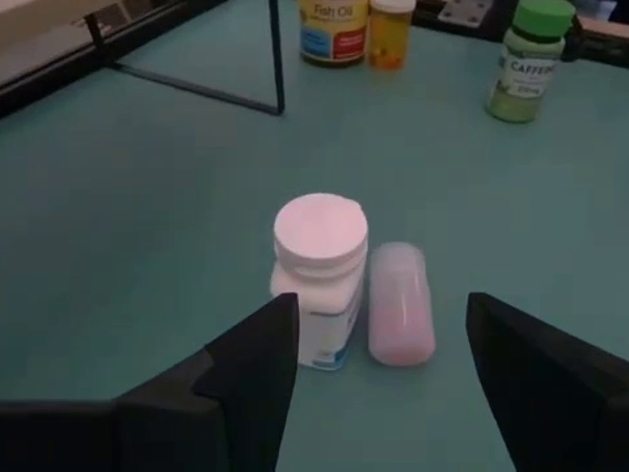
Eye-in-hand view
<question>In camera terms, the target is the upright white-capped medicine bottle @ (320, 274): what left/right, up/down and forward/back move should the small pinkish bottle @ (400, 304) make to get there? Roughly is fine.</question>
<answer>4 cm left, 2 cm up and 4 cm back.</answer>
<question>Is the small pinkish bottle @ (400, 304) more than 2 cm wide from edge to edge?</question>
<answer>Yep.</answer>
